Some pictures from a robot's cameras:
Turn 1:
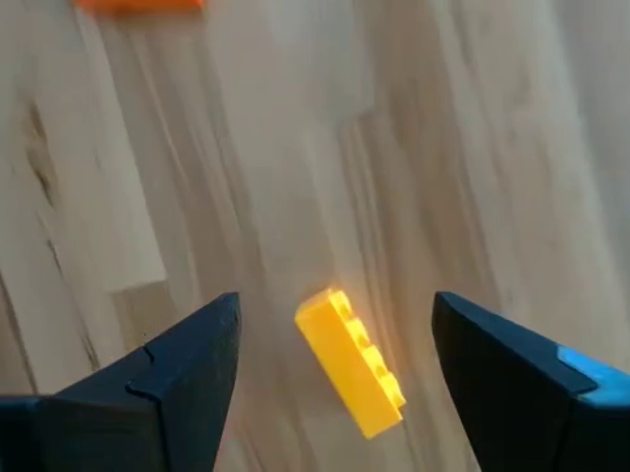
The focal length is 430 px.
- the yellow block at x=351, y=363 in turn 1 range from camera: 7.4 inches.
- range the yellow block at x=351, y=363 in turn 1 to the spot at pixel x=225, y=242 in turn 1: 3.4 inches.
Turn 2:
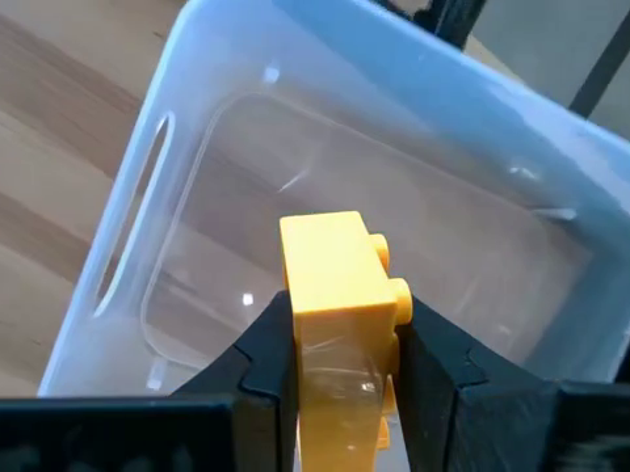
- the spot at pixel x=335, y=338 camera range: 3.2 inches.
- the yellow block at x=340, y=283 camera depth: 3.4 inches.
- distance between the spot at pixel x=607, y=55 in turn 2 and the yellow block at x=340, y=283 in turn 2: 8.1 inches.
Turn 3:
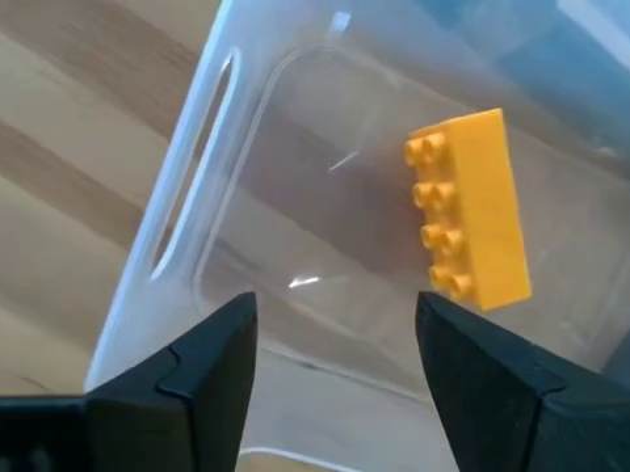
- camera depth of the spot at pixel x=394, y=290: 7.0 inches.
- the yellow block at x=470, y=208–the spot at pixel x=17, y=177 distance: 6.2 inches.
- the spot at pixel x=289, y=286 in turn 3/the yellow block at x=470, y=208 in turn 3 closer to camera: The yellow block at x=470, y=208 in turn 3.
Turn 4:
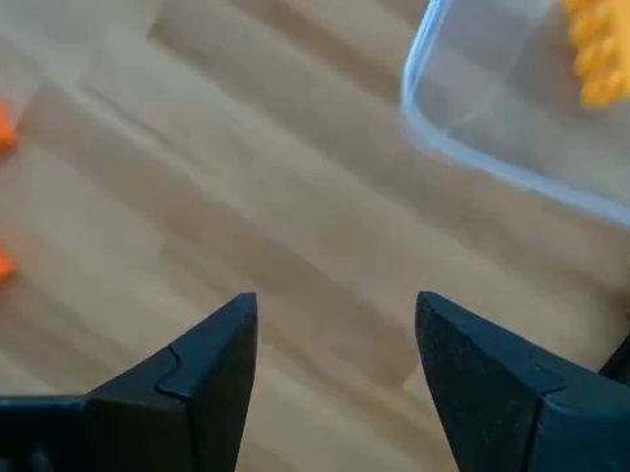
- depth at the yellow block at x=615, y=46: 8.0 inches.
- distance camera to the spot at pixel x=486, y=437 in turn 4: 2.9 inches.
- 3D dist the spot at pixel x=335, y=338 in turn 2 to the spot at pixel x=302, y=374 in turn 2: 0.4 inches.
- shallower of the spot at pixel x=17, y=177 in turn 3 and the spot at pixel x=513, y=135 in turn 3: The spot at pixel x=17, y=177 in turn 3.
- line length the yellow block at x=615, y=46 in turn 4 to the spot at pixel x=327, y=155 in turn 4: 5.8 inches.
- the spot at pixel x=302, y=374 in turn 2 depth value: 3.3 inches.
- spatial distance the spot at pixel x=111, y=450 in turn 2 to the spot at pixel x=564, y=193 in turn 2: 8.4 inches.
